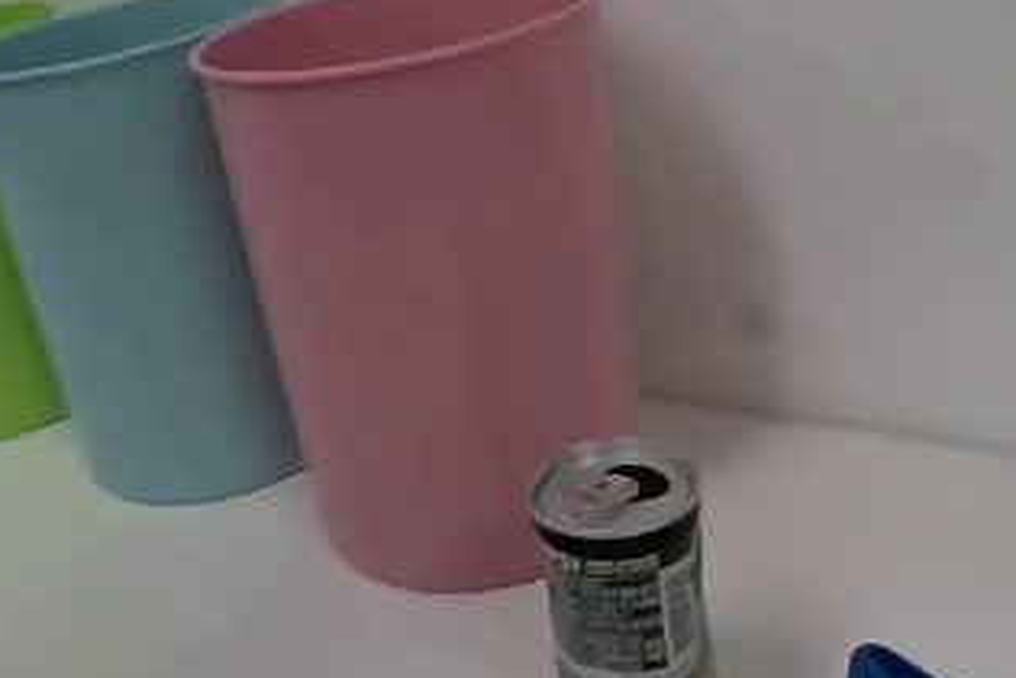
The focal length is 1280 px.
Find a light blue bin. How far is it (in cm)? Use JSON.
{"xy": [104, 159], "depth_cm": 55.1}
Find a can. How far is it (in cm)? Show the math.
Position in the image: (620, 540)
Edge pixels: (553, 623), (704, 609)
Apparent size = √((704 - 553)² + (623 - 609)²) = 152 px
Physical size ≈ 4.5 cm
Depth = focal length · physical size / apparent size = 1280 · 4.5 / 152 = 37.9 cm
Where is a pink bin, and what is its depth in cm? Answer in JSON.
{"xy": [430, 224], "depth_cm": 45.5}
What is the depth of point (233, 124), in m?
0.471
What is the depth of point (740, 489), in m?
0.553
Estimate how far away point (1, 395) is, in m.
0.722
